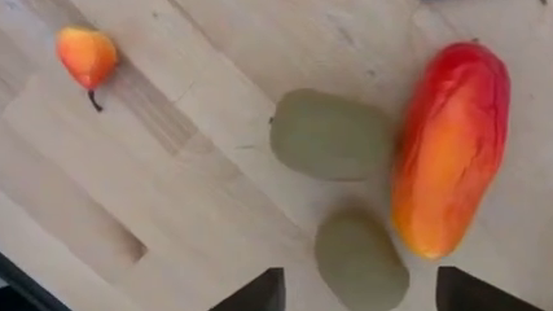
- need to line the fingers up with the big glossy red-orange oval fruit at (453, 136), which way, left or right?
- right
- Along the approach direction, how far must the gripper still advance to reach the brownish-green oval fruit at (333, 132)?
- about 141 millimetres
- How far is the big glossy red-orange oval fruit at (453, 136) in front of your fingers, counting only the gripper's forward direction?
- about 142 millimetres
